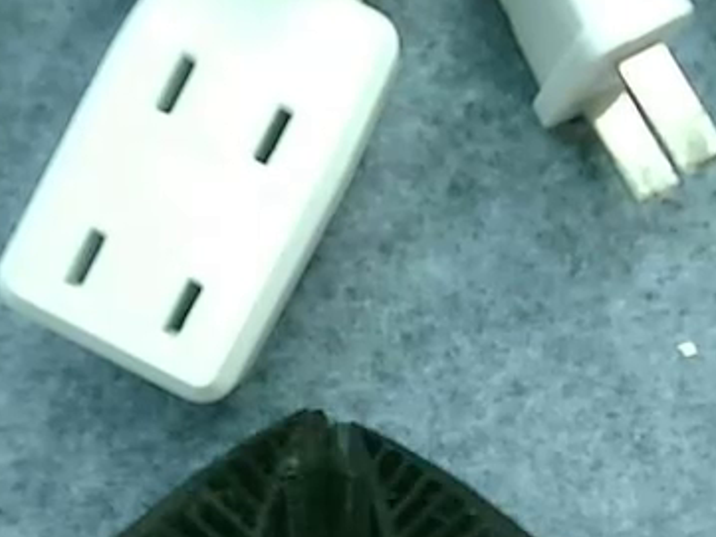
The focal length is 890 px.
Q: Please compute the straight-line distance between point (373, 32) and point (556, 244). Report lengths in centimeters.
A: 4
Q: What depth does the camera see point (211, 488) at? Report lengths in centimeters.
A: 10
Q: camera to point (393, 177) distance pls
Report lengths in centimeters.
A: 12
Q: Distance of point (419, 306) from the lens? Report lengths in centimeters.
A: 12
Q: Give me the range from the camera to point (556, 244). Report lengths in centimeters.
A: 12
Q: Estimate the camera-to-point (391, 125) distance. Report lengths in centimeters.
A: 12
